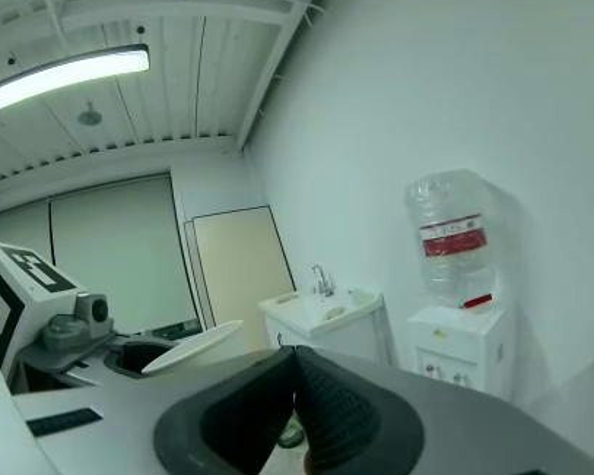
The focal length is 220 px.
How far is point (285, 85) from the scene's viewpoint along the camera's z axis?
5.576 ft

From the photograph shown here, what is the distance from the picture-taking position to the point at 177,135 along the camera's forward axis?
242.2 cm

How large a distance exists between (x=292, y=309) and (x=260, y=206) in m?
1.36

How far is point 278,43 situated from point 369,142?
111.6 cm

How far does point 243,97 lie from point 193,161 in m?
1.04

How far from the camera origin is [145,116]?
1.90 metres

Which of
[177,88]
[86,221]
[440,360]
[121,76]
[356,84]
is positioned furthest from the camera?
[86,221]

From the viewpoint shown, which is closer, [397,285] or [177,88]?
[397,285]

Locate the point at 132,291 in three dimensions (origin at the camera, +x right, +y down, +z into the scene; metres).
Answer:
(-1.925, 0.635, 2.183)

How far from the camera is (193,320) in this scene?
2381mm

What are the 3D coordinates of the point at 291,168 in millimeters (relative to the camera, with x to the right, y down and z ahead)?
(-50, -606, 1896)

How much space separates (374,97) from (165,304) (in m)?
2.78

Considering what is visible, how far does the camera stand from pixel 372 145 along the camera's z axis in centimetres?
106.0

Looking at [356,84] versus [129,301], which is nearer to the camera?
[356,84]

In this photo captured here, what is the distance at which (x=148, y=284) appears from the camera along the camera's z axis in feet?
7.45

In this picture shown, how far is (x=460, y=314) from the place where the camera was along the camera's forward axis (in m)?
0.59

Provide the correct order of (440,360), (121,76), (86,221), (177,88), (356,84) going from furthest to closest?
(86,221) → (177,88) → (121,76) → (356,84) → (440,360)

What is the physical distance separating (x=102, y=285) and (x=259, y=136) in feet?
8.42

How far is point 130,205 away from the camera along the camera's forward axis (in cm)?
236.8

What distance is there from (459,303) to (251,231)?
6.646 ft

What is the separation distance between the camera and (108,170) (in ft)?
7.16

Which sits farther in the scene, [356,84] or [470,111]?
[356,84]

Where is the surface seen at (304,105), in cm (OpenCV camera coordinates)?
(5.8, -99.6, 152.6)
